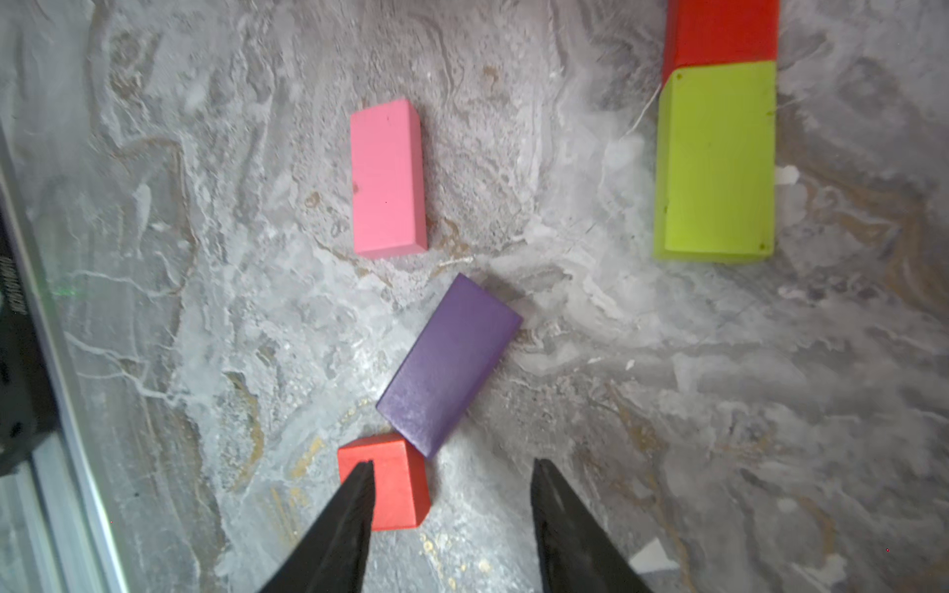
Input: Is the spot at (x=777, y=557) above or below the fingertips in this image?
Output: The spot at (x=777, y=557) appears below the fingertips in the image.
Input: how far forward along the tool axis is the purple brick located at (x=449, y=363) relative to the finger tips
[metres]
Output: It's 0.037 m.
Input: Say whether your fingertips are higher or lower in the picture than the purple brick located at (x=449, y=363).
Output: The fingertips are lower in the picture.
